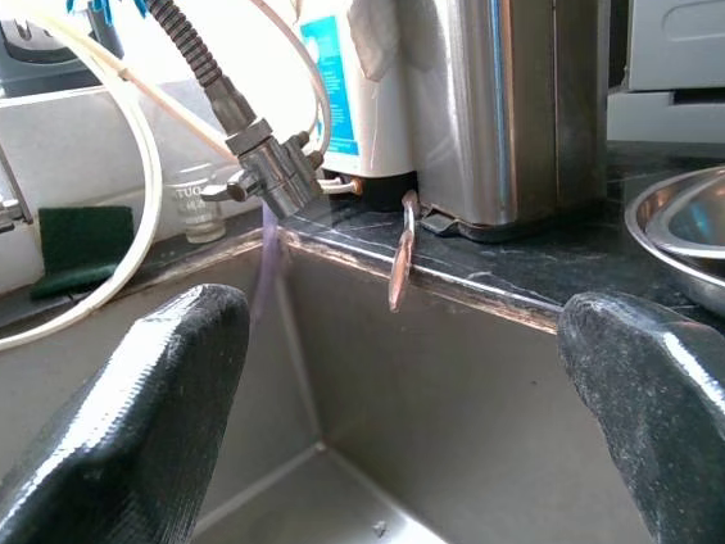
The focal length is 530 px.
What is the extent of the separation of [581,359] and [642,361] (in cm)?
1.9

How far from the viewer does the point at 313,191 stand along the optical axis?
29.8 cm

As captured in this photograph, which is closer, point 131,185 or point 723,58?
point 131,185

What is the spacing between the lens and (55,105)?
1.191 ft

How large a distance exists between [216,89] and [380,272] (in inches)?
5.73

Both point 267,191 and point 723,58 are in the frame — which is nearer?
point 267,191

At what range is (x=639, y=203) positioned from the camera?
0.260 metres

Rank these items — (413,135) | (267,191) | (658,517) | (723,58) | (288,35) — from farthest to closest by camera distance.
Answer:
(723,58) → (413,135) → (288,35) → (267,191) → (658,517)

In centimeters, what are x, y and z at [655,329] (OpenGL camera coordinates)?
(4.3, -0.8, -7.4)

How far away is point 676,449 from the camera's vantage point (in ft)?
0.218

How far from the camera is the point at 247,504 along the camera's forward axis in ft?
1.508

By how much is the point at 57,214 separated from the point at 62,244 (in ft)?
0.072

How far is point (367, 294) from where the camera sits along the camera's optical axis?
1.142 ft

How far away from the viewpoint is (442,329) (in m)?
0.302

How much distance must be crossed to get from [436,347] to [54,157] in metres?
0.298

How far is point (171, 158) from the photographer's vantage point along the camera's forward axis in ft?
1.342

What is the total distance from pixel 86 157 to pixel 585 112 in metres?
0.351

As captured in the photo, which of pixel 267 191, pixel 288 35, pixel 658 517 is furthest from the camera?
pixel 288 35

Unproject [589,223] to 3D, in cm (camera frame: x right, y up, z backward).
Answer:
(14.7, 3.1, -32.7)

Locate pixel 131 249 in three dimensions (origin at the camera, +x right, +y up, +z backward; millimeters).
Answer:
(-164, 16, -367)

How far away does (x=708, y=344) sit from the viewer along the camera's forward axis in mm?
69

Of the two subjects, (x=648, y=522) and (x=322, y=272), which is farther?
(x=322, y=272)

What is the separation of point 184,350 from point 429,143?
0.309 m
